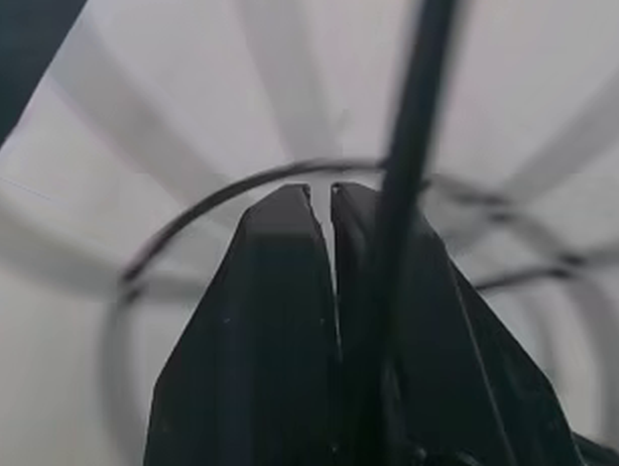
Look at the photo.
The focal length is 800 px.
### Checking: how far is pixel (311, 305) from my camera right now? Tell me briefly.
7 cm or so.

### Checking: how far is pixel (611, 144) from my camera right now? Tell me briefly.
29 cm or so.

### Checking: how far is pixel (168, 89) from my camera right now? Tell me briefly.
35 cm or so.

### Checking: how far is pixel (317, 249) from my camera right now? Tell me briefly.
8 cm or so.

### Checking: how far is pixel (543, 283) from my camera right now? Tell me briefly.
25 cm or so.

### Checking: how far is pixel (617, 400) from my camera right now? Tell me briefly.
22 cm or so.

